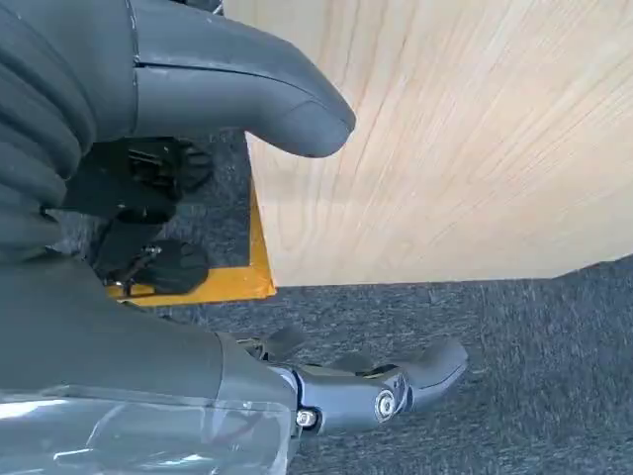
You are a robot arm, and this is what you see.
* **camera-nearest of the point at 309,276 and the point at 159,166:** The point at 159,166.
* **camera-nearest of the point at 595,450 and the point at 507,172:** The point at 507,172.
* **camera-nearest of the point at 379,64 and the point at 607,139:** The point at 379,64.
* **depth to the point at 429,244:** 0.569 m.
